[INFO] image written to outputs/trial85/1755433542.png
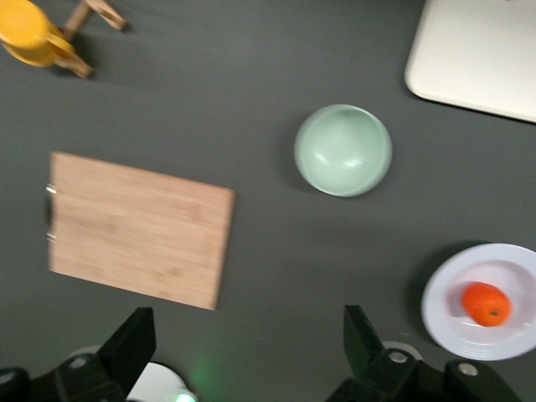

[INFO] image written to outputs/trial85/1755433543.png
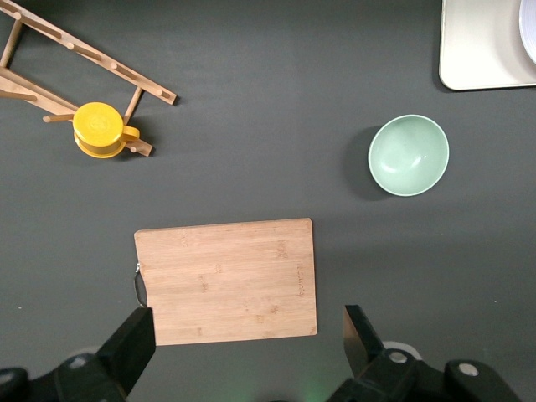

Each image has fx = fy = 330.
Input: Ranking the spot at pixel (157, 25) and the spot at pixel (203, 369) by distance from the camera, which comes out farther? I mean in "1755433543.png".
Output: The spot at pixel (203, 369).
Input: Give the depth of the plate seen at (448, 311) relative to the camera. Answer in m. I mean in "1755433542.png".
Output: ~0.567 m.
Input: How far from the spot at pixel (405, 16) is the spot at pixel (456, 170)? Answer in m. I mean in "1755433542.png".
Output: ~0.252 m.
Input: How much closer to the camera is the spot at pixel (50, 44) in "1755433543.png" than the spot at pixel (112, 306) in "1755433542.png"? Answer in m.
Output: 0.111 m.
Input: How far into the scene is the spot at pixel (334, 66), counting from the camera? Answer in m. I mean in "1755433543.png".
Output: ~0.557 m.
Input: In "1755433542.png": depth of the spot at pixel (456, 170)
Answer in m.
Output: ~0.528 m.
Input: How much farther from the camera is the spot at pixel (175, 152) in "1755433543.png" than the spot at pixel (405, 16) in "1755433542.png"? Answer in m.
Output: 0.099 m.
